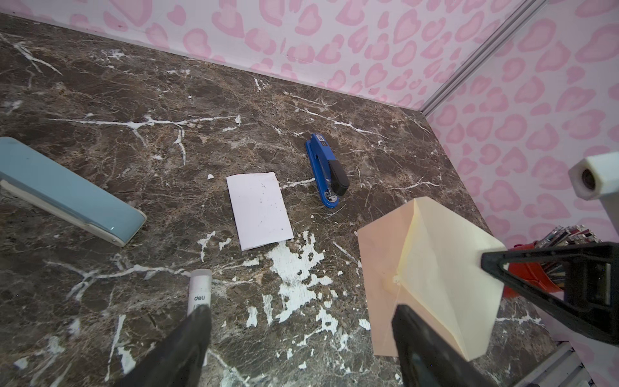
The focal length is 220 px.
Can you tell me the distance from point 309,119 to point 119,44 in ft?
1.309

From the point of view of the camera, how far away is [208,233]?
12.64 inches

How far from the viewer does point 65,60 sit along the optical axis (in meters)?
0.359

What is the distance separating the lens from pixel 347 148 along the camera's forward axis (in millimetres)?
538

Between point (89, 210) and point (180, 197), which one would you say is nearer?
point (89, 210)

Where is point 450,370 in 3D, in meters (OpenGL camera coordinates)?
(0.041, -0.046, -0.060)

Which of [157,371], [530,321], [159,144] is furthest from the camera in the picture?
[530,321]

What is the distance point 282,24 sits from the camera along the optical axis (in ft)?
1.627

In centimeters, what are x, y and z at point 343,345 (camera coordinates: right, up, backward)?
(6.3, -21.0, -32.0)

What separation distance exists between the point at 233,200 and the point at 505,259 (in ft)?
1.111

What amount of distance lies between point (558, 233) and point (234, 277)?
0.587 meters

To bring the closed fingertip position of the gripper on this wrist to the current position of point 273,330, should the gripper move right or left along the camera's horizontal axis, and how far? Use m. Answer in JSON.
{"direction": "left", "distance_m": 0.037}

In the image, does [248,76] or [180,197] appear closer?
[180,197]

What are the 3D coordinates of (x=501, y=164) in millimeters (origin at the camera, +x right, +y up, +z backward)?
(597, 79, -643)

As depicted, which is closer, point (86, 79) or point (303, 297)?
point (303, 297)

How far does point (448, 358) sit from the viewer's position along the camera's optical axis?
0.063m

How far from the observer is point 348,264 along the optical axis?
15.24 inches

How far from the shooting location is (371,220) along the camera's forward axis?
455 millimetres

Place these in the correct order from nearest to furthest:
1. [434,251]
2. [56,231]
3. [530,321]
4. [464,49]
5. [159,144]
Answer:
[434,251] < [56,231] < [159,144] < [530,321] < [464,49]

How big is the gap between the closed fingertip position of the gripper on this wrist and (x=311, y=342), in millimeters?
258

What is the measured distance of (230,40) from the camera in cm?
50.0

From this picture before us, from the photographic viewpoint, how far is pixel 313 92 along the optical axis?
592mm

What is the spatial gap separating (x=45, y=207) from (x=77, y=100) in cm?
18.1

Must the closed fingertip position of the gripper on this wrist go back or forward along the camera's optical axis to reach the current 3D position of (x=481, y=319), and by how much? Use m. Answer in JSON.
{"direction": "forward", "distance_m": 0.101}

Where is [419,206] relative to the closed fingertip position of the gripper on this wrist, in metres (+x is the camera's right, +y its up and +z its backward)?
(0.133, 0.037, -0.148)

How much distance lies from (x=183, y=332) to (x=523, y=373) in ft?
2.160

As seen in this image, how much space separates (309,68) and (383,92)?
28.6 centimetres
